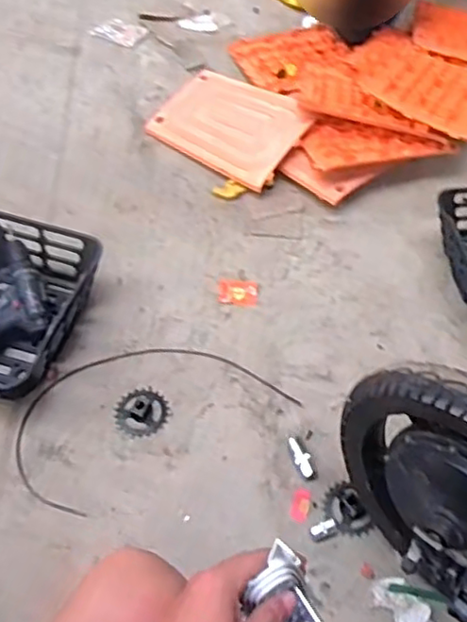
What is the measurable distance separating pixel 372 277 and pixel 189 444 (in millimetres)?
500

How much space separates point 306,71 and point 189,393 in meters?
0.90

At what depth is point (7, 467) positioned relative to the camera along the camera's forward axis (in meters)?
0.98

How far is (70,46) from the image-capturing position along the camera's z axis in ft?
5.40

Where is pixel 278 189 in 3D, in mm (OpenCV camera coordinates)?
(98, -260, 1362)

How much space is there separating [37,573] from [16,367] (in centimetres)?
34.1

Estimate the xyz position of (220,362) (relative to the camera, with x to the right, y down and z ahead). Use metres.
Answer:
(-0.022, 0.091, 1.101)

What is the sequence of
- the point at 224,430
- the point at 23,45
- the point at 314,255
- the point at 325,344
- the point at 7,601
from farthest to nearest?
the point at 23,45 → the point at 314,255 → the point at 325,344 → the point at 224,430 → the point at 7,601

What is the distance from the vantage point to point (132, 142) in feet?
4.71

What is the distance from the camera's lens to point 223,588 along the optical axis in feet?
1.40

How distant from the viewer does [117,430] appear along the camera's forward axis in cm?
102.3

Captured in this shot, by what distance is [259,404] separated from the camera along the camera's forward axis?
41.63 inches

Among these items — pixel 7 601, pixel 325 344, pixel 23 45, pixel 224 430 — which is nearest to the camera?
pixel 7 601

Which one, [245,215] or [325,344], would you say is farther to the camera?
[245,215]

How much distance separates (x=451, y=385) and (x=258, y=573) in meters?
0.32

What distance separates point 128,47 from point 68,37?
6.03 inches

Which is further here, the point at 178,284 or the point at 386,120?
the point at 386,120

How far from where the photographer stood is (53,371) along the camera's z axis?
108.3 cm

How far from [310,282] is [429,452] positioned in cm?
55.6

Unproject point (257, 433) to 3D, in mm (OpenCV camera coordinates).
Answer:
(39, 201, 1027)

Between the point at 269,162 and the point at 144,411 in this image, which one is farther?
the point at 269,162

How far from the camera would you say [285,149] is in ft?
4.45

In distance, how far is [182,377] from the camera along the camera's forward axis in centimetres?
108.5
